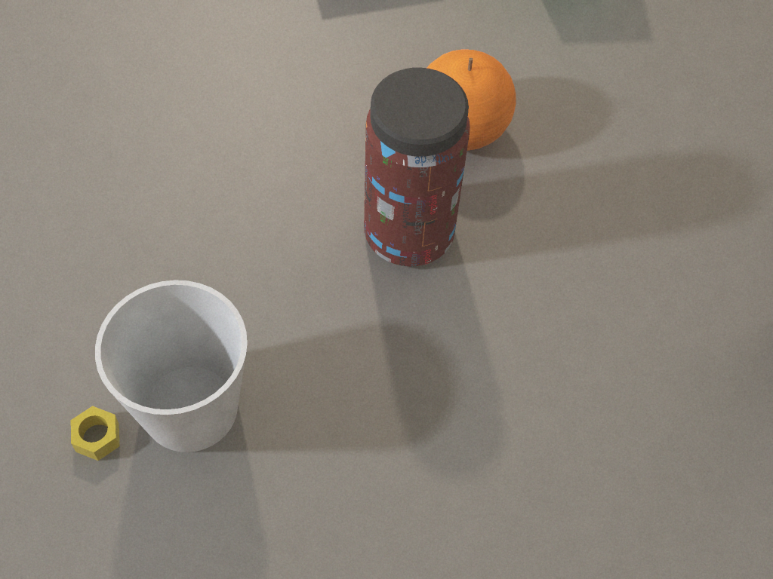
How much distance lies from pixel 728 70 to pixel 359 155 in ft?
0.921

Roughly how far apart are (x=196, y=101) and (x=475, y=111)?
203 millimetres

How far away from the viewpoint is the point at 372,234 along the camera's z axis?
0.727 metres

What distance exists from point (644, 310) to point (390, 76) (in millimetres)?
227

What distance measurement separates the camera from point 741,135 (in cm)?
80.5

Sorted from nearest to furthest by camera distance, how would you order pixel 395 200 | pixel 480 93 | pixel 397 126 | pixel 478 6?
pixel 397 126, pixel 395 200, pixel 480 93, pixel 478 6

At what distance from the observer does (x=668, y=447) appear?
0.685 metres

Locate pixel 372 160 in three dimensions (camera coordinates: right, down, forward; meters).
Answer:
(-0.008, -0.075, 0.662)

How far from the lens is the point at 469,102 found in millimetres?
741

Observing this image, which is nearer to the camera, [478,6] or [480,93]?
[480,93]

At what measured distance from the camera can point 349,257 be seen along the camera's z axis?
74.6 centimetres

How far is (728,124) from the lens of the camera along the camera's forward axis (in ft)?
2.654

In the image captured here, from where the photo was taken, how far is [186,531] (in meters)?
0.652

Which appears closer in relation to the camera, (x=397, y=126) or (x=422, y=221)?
(x=397, y=126)

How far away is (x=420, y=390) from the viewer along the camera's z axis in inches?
27.53

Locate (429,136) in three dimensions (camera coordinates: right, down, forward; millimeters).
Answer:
(24, -85, 629)

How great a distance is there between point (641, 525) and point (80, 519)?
0.323 m

